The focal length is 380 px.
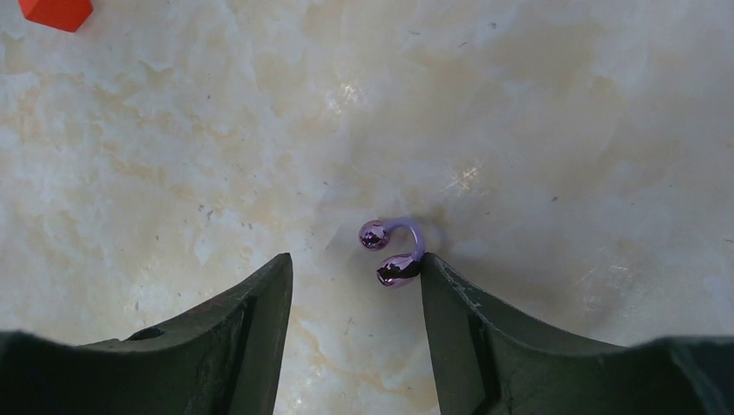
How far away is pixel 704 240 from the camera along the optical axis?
11.5 centimetres

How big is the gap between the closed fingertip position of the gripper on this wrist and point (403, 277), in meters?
0.02

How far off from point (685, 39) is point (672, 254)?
6.7cm

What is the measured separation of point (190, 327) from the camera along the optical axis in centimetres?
7.7

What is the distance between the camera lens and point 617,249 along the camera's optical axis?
0.410ft

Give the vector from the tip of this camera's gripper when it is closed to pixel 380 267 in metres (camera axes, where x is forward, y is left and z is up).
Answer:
(0.008, -0.009, -0.004)

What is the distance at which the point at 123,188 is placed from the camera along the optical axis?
0.23m

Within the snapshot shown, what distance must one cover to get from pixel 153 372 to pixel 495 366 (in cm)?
5.5

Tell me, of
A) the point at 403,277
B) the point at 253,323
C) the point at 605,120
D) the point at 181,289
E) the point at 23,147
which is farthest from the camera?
the point at 23,147

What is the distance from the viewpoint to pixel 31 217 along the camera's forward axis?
0.28 m

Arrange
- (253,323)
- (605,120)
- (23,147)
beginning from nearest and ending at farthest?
(253,323), (605,120), (23,147)

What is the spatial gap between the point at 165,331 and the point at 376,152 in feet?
0.35

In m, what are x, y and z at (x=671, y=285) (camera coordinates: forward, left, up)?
(0.120, -0.098, -0.024)

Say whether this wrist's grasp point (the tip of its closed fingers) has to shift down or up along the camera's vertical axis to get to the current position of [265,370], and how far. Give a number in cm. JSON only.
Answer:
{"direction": "down", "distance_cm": 2.4}

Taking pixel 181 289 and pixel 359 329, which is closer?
pixel 359 329

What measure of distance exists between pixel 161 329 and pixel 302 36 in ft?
0.46

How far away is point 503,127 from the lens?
13.7cm

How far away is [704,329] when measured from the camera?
0.12 meters

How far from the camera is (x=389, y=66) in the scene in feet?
0.50

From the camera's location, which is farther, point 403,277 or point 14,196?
point 14,196

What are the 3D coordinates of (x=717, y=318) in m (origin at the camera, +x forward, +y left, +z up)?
(0.116, -0.109, -0.034)

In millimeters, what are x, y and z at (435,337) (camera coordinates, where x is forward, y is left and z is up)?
(119, -22, -41)

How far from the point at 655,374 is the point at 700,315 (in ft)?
0.38

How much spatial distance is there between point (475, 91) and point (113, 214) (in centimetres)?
22.7

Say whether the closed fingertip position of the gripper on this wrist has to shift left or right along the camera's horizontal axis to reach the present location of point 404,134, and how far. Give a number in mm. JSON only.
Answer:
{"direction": "right", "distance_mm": 19}

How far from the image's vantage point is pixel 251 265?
0.19 metres

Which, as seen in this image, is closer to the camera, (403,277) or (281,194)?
(403,277)
